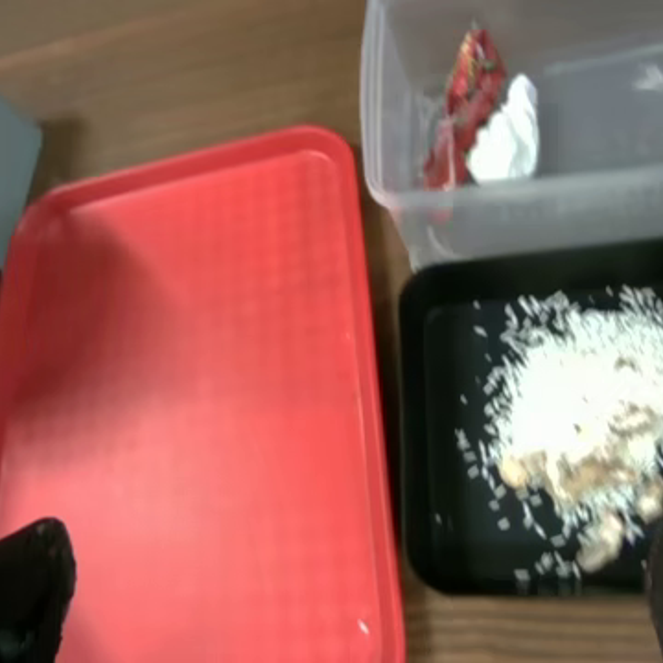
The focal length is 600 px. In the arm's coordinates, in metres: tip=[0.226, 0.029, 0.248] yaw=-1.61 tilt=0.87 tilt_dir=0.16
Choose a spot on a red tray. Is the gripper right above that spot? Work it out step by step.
Red tray: pixel (177, 426)
Where the gripper would land: (463, 581)
Error right in the image ≈ -0.187 m
Error up in the image ≈ 0.096 m
Image right, in the arm's axes = (cos(yaw), sin(yaw)) = (cos(-1.61), sin(-1.61)) = (-0.039, -0.999)
Image up, in the arm's axes = (-sin(yaw), cos(yaw)) = (0.999, -0.039)
Move = error right × image right + error up × image up = -0.187 × (-0.039, -0.999) + 0.096 × (0.999, -0.039) = (0.103, 0.183) m
Target = tip + move = (0.226, 0.029) + (0.103, 0.183) = (0.329, 0.212) m
Length of the move = √(0.103² + 0.183²) = 0.210 m
Lined up (within 0.02 m)? 0.210 ≥ 0.02, so no
